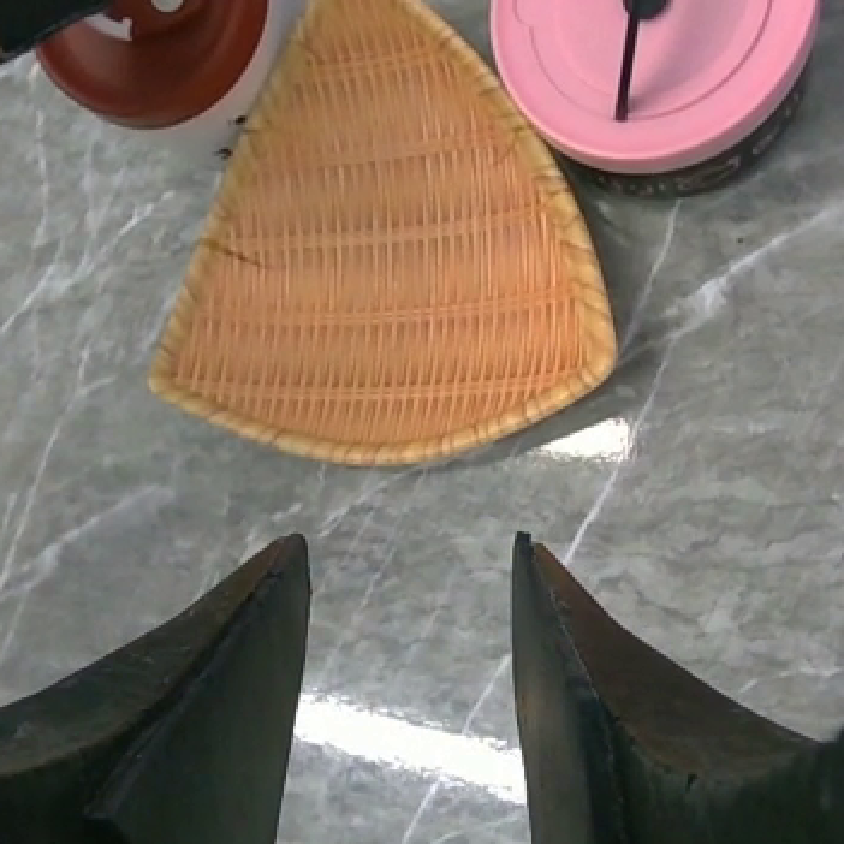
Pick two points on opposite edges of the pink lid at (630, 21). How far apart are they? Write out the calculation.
Actual span ~ 12.1 cm
Edges: (491, 21), (816, 21)
Span in pixels = 816 - 491 = 325 px
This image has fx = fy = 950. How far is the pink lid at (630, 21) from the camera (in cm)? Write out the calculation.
Depth = focal length * actual span / span in pixels = 950 * 12.1 / 325 = 35.4 cm
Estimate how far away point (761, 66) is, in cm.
34.0
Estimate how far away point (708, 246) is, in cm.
41.4
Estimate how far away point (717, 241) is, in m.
0.412
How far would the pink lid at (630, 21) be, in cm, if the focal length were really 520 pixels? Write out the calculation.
Depth = focal length * actual span / span in pixels = 520 * 12.1 / 325 = 19.4 cm
